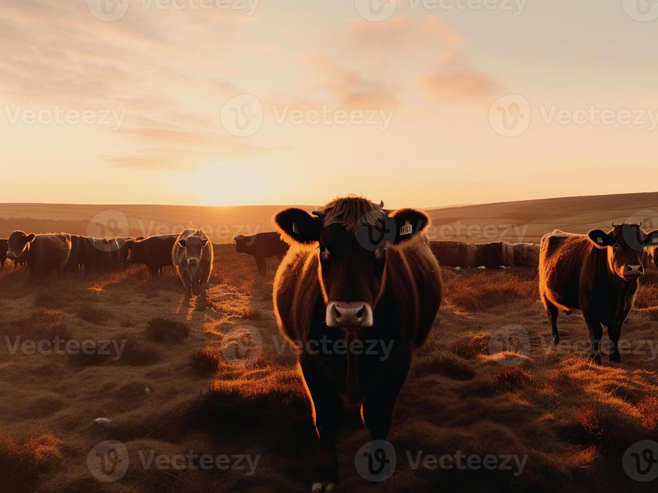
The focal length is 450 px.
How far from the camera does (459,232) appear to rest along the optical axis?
71.8 metres

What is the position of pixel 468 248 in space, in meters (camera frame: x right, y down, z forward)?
(8.30, 0.11, 26.42)

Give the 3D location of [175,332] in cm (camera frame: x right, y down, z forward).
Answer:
(-351, 199, 1052)

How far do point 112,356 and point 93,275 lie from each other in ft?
40.9

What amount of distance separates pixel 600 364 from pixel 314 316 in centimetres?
596

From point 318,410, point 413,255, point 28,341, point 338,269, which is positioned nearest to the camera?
point 338,269

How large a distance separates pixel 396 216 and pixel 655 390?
4.97m

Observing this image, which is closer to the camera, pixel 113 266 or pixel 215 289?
pixel 215 289

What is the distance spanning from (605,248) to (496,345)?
2781 mm

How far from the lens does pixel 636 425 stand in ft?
16.5

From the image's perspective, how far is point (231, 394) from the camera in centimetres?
626

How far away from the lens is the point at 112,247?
24.2 m

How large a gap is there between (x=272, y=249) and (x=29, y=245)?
10.4 metres

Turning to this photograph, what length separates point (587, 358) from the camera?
7.93 metres

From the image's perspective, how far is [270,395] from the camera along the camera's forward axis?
20.5ft

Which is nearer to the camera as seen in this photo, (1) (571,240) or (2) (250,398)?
(2) (250,398)

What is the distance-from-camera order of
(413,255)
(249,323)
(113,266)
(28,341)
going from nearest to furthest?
(413,255) < (28,341) < (249,323) < (113,266)

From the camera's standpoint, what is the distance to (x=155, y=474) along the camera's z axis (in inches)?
181

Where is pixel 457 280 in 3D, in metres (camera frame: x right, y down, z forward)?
(5.29, 1.42, 18.32)

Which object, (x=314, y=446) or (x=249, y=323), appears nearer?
(x=314, y=446)

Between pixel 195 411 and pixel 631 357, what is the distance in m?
7.63

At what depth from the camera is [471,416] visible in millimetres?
5731

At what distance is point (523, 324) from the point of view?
11.1 m
